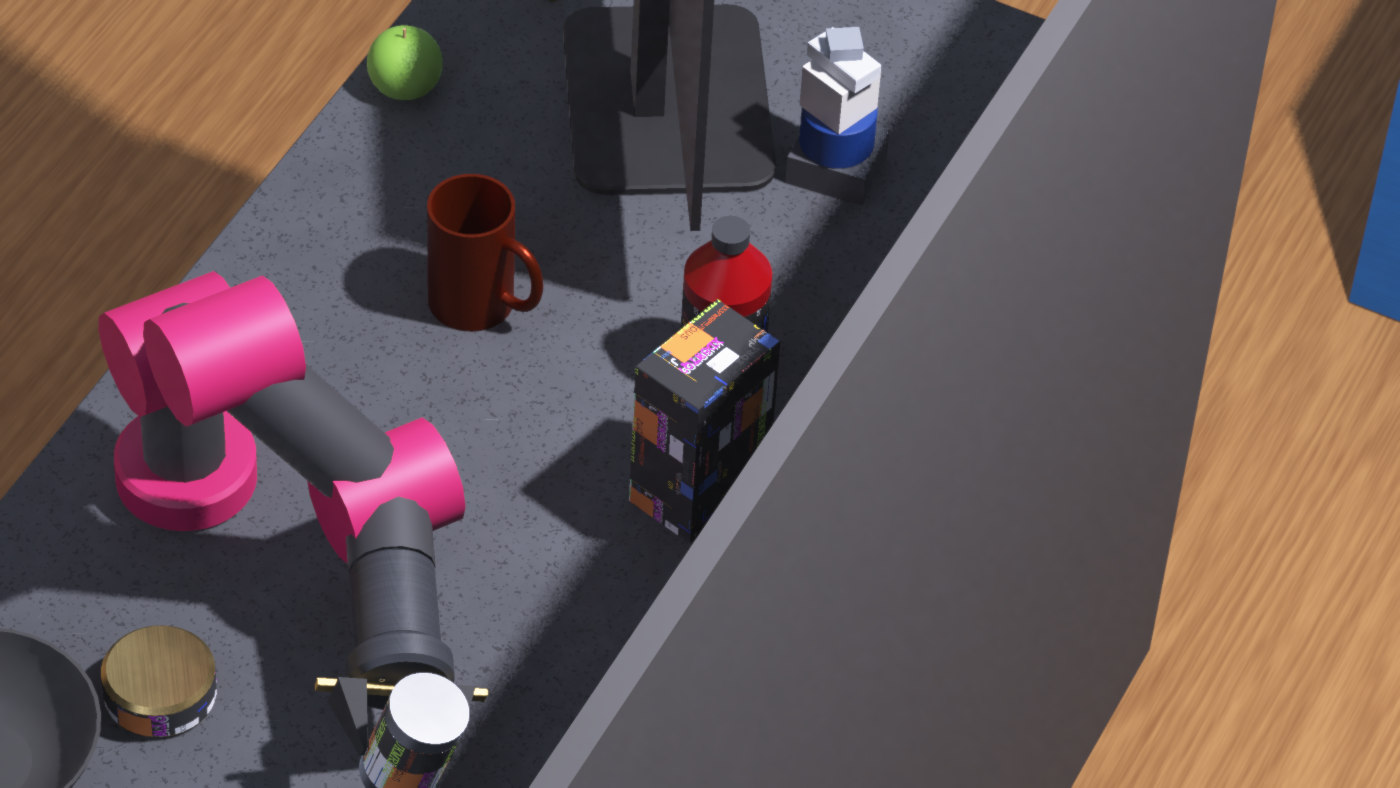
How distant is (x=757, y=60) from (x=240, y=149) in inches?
45.45

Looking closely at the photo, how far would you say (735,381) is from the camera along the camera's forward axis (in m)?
3.272

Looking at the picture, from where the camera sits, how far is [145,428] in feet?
10.881

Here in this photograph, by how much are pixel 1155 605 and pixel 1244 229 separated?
0.618 metres

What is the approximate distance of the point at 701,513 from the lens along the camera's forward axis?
335.4cm

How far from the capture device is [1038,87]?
9.788ft

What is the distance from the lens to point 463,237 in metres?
3.422

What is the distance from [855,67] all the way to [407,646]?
27.22 inches

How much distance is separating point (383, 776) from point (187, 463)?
0.356 meters

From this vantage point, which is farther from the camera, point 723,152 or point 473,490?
point 723,152

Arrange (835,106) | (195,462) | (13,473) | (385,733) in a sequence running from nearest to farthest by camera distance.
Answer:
1. (385,733)
2. (195,462)
3. (835,106)
4. (13,473)

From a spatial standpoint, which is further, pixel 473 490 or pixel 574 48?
pixel 574 48

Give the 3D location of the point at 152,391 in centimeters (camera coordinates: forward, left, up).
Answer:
(322.7, 40.9, 0.2)

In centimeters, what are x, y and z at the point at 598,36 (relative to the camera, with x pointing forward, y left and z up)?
(372.4, 8.8, 30.8)

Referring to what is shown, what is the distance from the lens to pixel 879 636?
3.177m

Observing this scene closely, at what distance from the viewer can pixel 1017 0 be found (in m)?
4.934

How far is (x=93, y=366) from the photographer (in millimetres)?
4509
